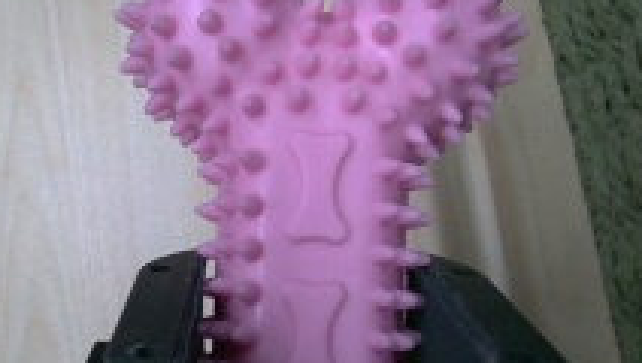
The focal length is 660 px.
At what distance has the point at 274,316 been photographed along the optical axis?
7.7cm

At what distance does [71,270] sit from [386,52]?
160 mm

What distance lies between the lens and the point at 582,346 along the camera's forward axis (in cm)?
19.5

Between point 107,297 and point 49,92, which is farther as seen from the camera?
point 49,92

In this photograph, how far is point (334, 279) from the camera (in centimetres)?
7.8

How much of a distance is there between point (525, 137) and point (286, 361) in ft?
0.51

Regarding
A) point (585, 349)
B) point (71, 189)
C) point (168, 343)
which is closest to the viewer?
point (168, 343)

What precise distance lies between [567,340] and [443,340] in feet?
0.43

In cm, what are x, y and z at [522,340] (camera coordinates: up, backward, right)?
(-1.7, -7.3, 2.2)

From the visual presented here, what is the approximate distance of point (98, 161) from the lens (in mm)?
218

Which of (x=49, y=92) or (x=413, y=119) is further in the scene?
(x=49, y=92)

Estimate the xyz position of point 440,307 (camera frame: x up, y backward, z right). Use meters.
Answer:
(-0.016, -0.082, 0.014)

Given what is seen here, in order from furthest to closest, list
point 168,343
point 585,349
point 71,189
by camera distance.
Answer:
point 71,189, point 585,349, point 168,343

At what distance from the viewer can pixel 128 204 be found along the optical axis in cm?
21.3

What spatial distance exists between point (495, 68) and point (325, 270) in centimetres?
3.4

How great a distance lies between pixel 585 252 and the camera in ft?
0.66

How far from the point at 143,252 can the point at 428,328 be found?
0.14 metres

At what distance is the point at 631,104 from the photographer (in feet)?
0.59

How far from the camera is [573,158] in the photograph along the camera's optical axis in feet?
0.69

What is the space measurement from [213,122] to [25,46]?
0.18 m

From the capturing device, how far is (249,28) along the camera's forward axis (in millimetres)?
83

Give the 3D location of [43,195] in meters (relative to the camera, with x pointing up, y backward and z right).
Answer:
(-0.004, -0.216, -0.094)

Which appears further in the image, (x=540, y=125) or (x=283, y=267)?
(x=540, y=125)
